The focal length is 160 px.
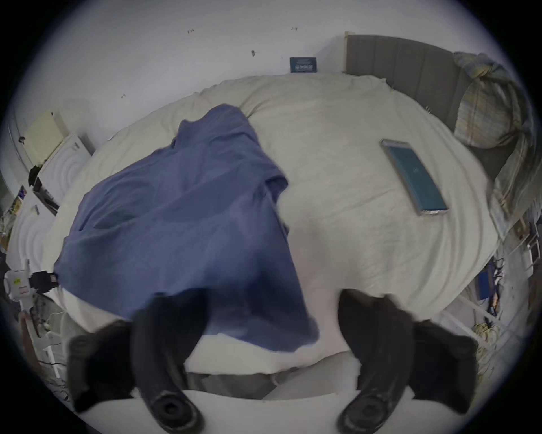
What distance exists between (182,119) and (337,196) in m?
0.52

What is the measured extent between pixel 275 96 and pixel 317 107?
5.86 inches

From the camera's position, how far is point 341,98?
0.34 meters

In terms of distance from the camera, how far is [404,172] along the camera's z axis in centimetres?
19.7

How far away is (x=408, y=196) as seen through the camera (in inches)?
6.98

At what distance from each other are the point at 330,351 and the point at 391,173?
0.26 meters

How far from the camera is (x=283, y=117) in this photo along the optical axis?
0.30 metres

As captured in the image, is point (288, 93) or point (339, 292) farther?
point (288, 93)

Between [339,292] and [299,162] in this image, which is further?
[299,162]

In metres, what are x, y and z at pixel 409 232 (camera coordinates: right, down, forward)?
(0.175, 0.019, 0.153)

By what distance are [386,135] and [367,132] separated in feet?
0.14

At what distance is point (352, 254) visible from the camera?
152mm

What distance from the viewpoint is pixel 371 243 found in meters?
0.15

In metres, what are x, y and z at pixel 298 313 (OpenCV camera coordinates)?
(0.030, 0.105, 0.153)

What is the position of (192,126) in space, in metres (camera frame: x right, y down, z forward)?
(-0.204, -0.236, 0.345)

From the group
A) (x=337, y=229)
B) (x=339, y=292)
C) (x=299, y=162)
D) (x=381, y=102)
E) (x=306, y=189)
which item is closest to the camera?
(x=339, y=292)

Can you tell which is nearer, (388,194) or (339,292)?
(339,292)

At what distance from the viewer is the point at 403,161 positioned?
0.21 meters

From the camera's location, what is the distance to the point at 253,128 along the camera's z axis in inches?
11.02

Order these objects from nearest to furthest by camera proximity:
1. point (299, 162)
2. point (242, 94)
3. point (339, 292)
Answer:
point (339, 292) < point (299, 162) < point (242, 94)

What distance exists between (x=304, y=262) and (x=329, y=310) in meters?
0.05

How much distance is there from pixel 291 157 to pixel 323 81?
569mm

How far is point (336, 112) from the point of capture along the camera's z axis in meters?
0.30
